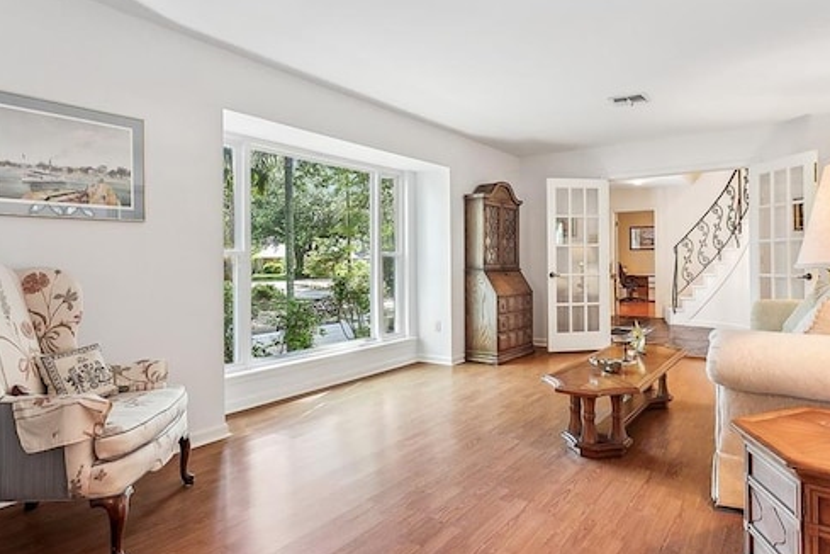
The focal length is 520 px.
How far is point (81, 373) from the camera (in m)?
2.367
